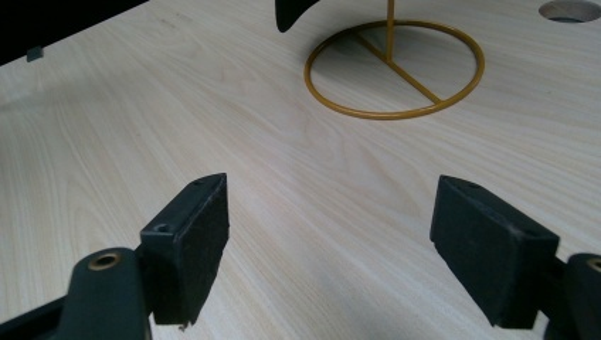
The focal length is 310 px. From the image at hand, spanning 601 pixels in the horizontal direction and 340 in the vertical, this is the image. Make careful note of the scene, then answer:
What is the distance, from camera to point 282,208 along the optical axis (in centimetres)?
20.6

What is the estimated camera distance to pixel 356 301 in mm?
161

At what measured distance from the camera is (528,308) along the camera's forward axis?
6.7 centimetres

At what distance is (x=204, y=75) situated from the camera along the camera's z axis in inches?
13.25

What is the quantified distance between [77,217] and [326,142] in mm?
200

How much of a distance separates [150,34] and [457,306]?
48.9cm

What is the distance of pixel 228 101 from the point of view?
0.297 metres

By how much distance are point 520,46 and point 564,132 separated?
4.30 inches

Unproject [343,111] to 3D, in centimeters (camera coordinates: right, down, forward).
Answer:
(3.6, -4.8, 25.4)

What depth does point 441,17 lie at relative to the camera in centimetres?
32.5

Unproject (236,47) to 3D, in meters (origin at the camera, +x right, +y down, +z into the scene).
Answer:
(-0.076, -0.145, 0.364)

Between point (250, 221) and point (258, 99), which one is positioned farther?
point (258, 99)

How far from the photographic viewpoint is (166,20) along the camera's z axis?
0.465m

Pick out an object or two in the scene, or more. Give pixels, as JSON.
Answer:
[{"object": "gold wire stand", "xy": [393, 67]}]

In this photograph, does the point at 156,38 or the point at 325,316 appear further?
the point at 156,38

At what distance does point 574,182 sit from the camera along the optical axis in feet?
0.598

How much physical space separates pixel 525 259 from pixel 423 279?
10.7 cm
